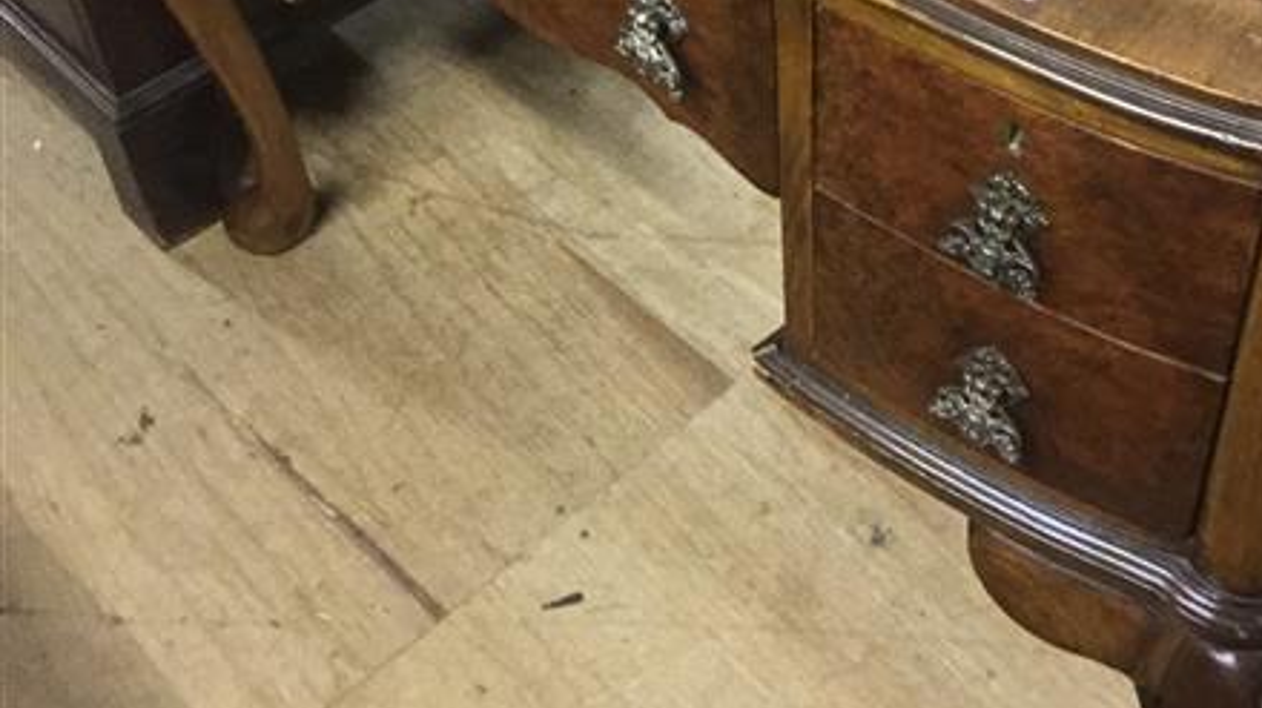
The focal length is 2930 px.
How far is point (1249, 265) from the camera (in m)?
1.432
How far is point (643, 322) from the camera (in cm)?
243.4
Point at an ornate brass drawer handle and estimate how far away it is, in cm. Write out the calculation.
Position in the image: (985, 405)
Opposite edges: (965, 354), (1011, 465)
Size in the image = sqrt((1011 - 965)^2 + (465 - 354)^2) = 120 px
Physical size: about 6.6 cm
Distance from the camera = focal length * physical size / size in the image = 2930 * 6.6 / 120 = 161.2 cm
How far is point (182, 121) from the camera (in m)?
2.474
